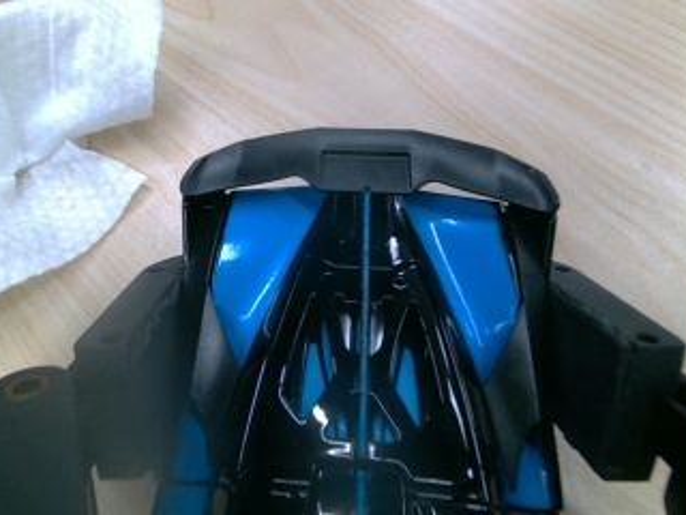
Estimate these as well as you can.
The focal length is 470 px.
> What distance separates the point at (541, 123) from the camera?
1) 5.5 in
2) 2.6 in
1)
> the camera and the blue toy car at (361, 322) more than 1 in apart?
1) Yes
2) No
1)
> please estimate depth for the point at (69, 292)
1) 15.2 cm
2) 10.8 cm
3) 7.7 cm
2)
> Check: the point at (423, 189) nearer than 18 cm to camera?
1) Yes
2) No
1)
